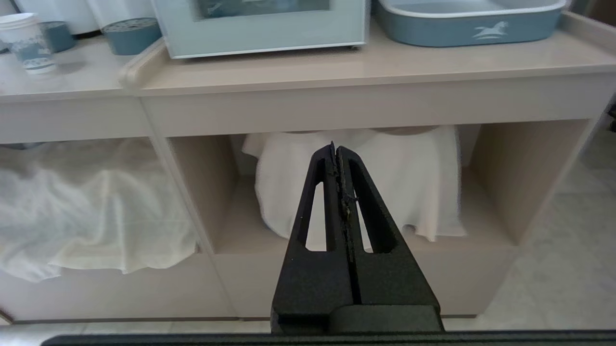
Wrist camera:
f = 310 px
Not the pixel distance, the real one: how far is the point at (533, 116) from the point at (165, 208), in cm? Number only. 87.5
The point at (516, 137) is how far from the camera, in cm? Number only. 80.3
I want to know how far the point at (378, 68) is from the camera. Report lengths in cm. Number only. 54.3
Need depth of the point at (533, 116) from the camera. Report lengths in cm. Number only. 56.9
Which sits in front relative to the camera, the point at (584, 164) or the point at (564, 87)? point at (564, 87)
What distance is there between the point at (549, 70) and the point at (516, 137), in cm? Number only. 33.7
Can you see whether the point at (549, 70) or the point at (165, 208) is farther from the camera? point at (165, 208)
